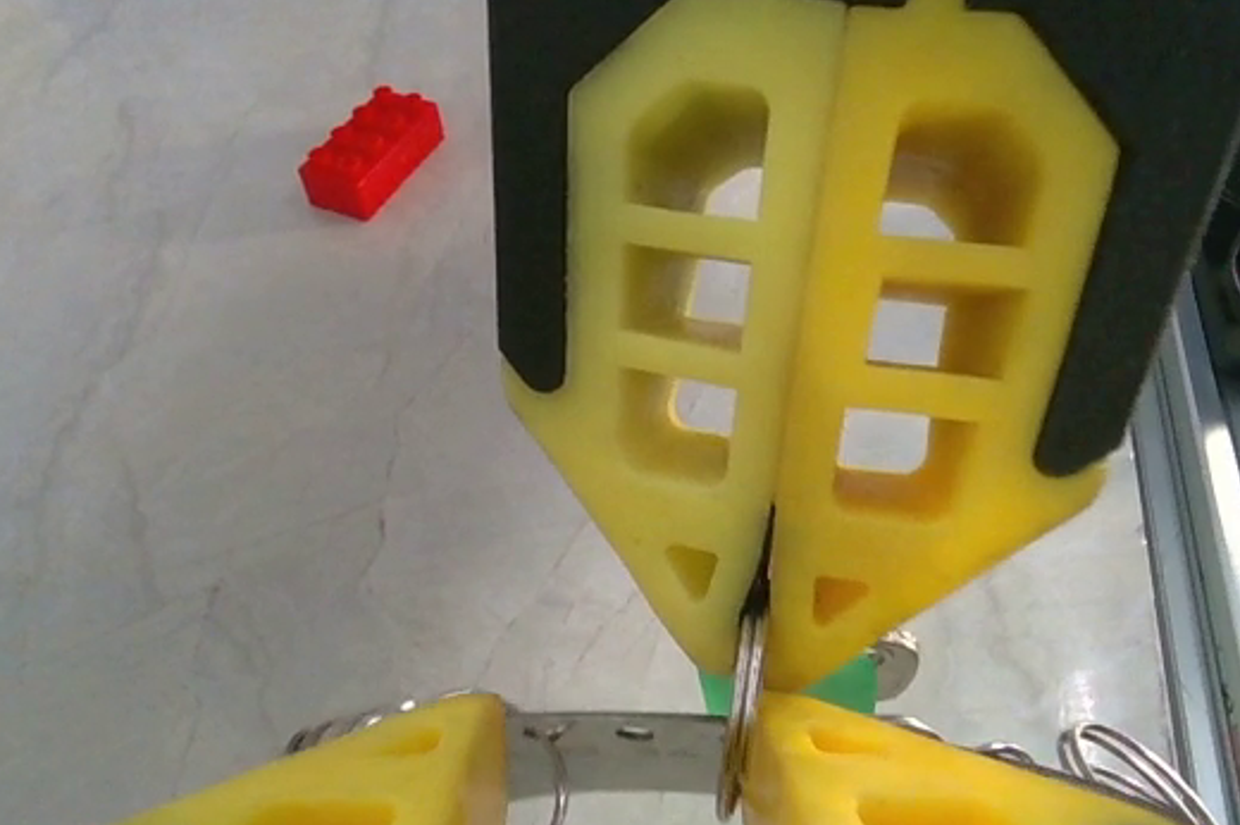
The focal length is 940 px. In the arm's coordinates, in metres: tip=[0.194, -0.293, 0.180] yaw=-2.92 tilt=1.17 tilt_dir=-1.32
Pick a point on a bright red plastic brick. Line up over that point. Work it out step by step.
Bright red plastic brick: at (351, 175)
Spot straight below the gripper: (634, 806)
Offset right in the image ≈ -0.119 m
Offset up in the image ≈ 0.288 m
Image right, in the arm's axes = (cos(yaw), sin(yaw)) = (cos(-2.92), sin(-2.92)) = (-0.976, -0.220)
Image up, in the arm's axes = (-sin(yaw), cos(yaw)) = (0.220, -0.976)
Move = offset right × image right + offset up × image up = -0.119 × (-0.976, -0.220) + 0.288 × (0.220, -0.976) = (0.180, -0.255) m
Goal = tip + move = (0.194, -0.293) + (0.180, -0.255) = (0.374, -0.548) m
Length of the move = √(0.180² + (-0.255)²) = 0.312 m
Lined up before the move (within 0.02 m)? 0.312 ≥ 0.02, so no
